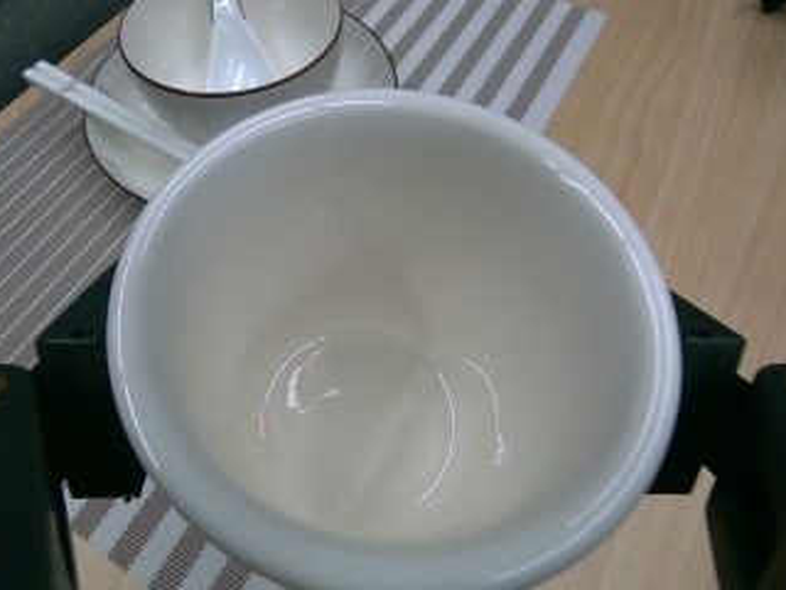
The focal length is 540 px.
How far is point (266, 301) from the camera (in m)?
0.097
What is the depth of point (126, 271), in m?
0.073
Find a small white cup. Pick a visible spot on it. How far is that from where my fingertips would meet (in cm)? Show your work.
Where the fingertips would meet: pixel (357, 272), depth: about 10.8 cm
Small white cup: pixel (394, 342), depth: about 10.5 cm
Ahead = object depth - fingertip depth = 10.5 - 10.8 = -0.3 cm
Right of the fingertips: about 0.7 cm
Down from the fingertips: about 1.4 cm
Straight-line distance = sqrt(ahead^2 + right^2 + down^2) = sqrt((-0.3)^2 + 0.7^2 + 1.4^2) = 1.6 cm
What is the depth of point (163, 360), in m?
0.076
